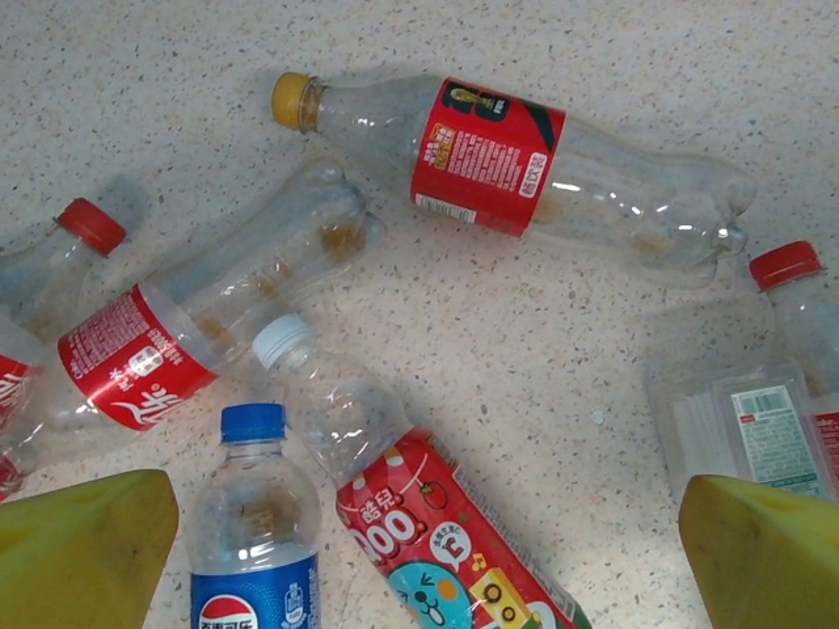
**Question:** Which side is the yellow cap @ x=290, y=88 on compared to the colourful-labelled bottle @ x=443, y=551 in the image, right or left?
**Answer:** left

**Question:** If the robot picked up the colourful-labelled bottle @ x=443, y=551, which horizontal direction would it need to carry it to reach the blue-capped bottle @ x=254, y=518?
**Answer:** left

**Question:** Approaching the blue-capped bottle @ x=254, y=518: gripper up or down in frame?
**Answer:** down

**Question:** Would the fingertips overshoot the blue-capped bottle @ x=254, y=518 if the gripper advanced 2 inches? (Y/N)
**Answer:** N.

